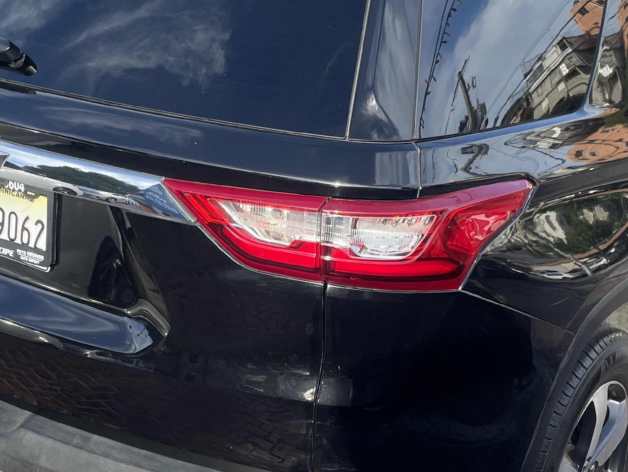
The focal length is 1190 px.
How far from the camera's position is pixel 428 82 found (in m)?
2.36

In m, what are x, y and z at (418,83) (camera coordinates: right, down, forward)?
(0.21, -0.30, 2.35)

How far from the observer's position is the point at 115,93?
7.99 ft

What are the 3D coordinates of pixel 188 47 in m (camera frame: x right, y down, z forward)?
(-0.26, -0.38, 2.43)

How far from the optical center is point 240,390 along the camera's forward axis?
2308 mm

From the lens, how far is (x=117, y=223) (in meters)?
2.36

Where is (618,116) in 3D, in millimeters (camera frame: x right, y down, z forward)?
(756, -297, 2964)

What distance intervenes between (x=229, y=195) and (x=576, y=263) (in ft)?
2.88

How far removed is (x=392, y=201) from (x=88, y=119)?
25.7 inches

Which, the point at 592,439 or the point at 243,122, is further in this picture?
the point at 592,439

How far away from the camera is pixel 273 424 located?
2.31 meters

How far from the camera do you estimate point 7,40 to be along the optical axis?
263 cm

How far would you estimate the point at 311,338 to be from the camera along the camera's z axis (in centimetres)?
225

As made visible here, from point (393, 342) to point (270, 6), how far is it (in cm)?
72

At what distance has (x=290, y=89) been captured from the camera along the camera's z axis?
2320 millimetres

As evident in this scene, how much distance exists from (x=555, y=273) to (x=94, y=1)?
1158 mm

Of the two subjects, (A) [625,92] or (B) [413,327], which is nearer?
(B) [413,327]

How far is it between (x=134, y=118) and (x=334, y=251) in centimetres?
50

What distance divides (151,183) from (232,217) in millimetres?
177

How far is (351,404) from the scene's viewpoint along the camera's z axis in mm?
2274

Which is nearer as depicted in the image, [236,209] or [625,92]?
[236,209]
